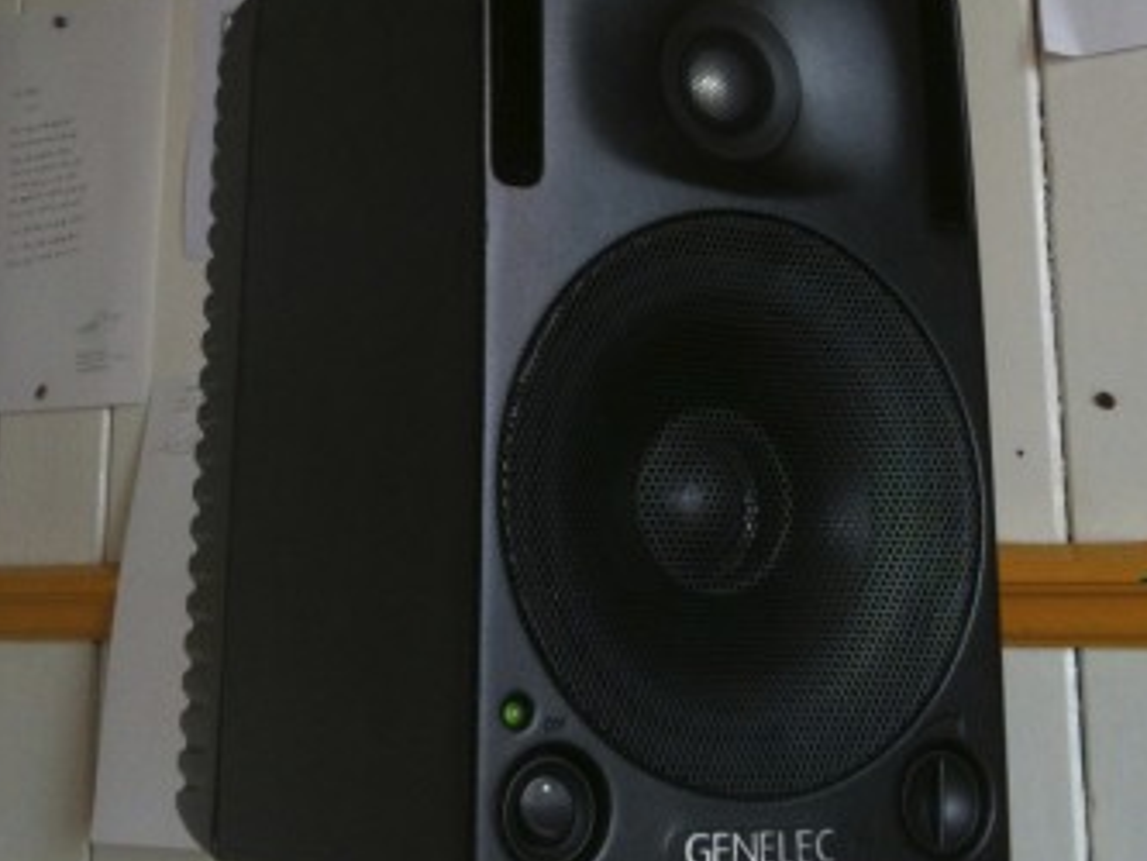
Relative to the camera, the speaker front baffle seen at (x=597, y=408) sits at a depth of 92.1 centimetres.
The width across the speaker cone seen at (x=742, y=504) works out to 17.1 centimetres.
